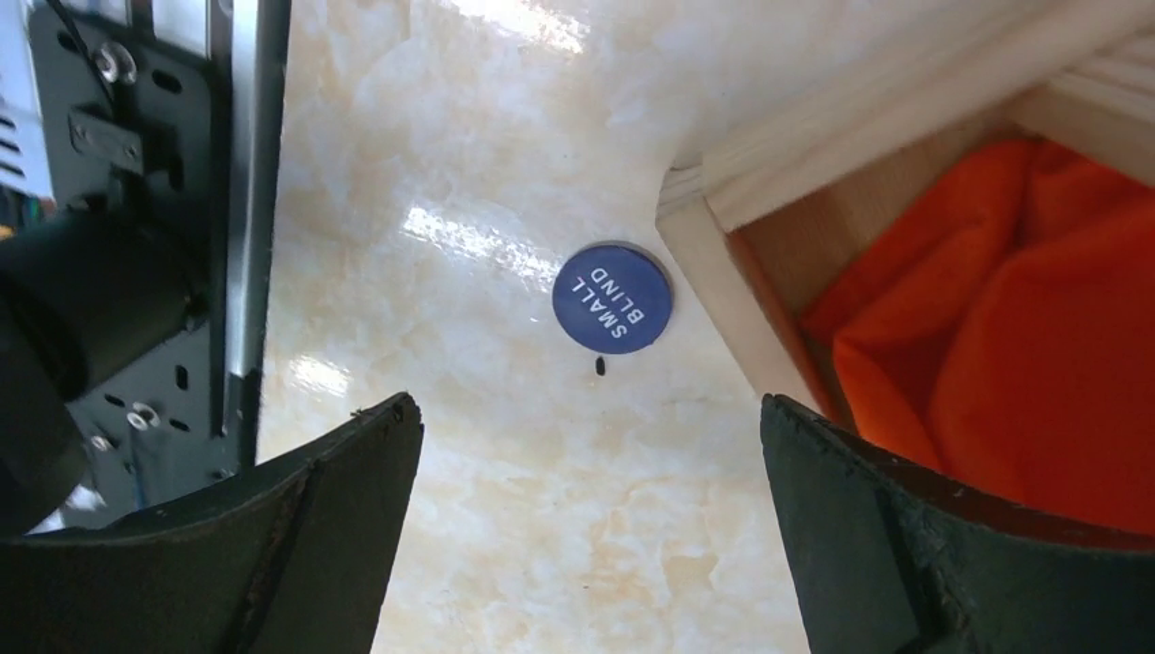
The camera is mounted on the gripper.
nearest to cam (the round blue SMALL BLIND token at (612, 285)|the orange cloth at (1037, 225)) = The orange cloth
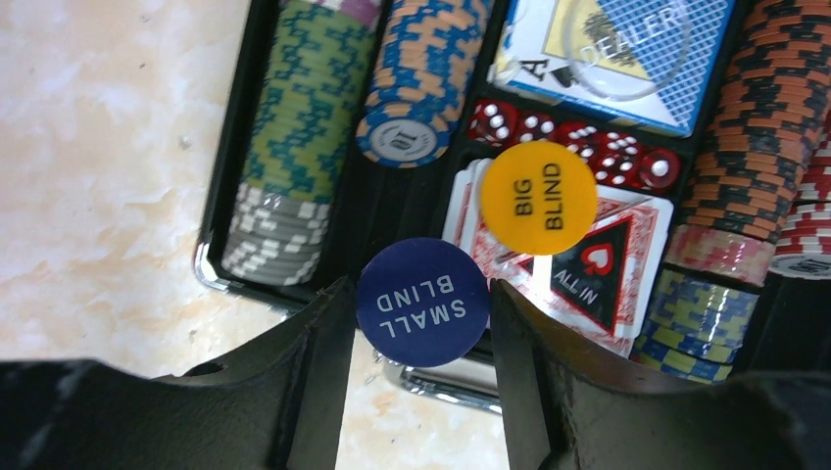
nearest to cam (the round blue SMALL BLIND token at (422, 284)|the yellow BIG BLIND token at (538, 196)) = The round blue SMALL BLIND token
